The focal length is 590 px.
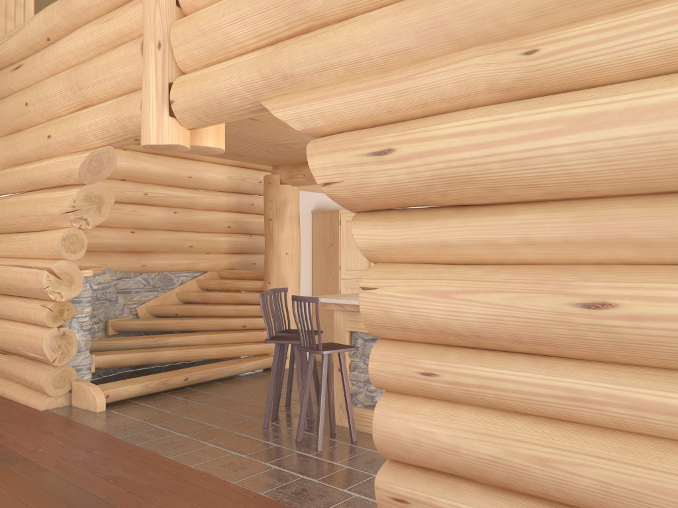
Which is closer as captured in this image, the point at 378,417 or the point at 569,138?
the point at 569,138

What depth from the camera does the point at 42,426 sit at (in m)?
5.74

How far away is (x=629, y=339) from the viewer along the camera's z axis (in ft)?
8.25

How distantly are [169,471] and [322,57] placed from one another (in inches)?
129

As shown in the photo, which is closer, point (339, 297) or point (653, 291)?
point (653, 291)

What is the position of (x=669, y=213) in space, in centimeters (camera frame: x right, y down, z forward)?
(142, -17, 252)

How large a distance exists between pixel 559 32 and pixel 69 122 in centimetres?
497

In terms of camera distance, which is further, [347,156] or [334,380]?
[334,380]

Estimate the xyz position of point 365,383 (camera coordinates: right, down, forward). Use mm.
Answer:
(260, 1264, 5704)

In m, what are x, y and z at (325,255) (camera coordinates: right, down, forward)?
(-0.22, 0.03, 9.30)

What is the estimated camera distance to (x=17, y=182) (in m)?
6.99

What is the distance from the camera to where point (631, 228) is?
260 cm

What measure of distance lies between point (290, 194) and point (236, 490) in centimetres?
533

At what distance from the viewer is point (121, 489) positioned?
4.19 metres

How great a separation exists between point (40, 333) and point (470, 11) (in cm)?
559

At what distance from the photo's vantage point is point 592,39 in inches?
105

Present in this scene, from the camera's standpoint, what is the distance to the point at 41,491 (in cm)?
415

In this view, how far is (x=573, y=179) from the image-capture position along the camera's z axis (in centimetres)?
270

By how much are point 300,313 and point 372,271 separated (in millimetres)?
1839

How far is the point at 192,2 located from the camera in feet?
15.8

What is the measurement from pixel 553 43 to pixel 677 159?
82 centimetres

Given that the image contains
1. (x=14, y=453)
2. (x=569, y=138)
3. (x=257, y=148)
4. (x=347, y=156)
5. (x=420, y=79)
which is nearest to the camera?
(x=569, y=138)

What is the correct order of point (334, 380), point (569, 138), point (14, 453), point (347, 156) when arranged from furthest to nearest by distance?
point (334, 380), point (14, 453), point (347, 156), point (569, 138)
